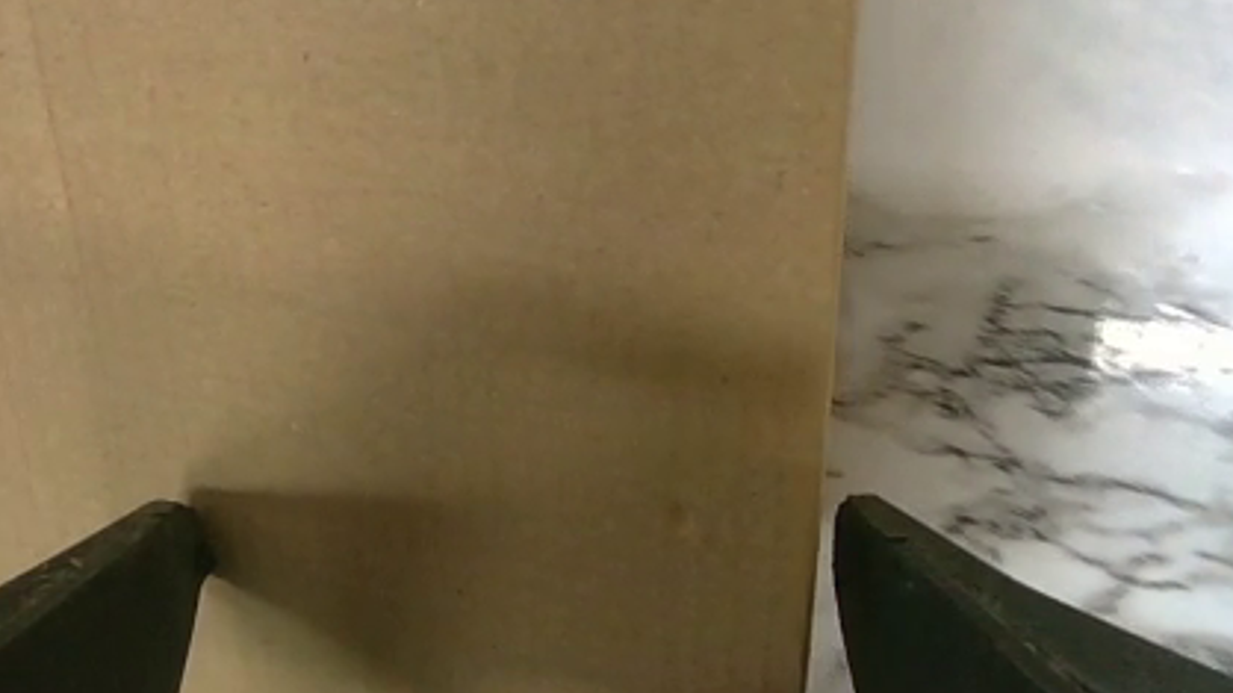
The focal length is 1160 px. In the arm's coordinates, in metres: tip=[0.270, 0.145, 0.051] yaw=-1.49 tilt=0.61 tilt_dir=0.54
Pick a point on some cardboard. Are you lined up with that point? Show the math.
Cardboard: pixel (320, 113)
Going straight down, the gripper lands at: (512, 521)
Error right in the picture ≈ -0.014 m
Error up in the picture ≈ 0.054 m
Picture right, in the arm's axes = (cos(yaw), sin(yaw)) = (cos(-1.49), sin(-1.49)) = (0.081, -0.997)
Picture up, in the arm's axes = (-sin(yaw), cos(yaw)) = (0.997, 0.081)
Move = error right × picture right + error up × picture up = -0.014 × (0.081, -0.997) + 0.054 × (0.997, 0.081) = (0.053, 0.018) m
New position = tip + move = (0.270, 0.145) + (0.053, 0.018) = (0.323, 0.163) m
Length of the move = √(0.053² + 0.018²) = 0.056 m
Lined up (within 0.02 m)? 0.056 ≥ 0.02, so no
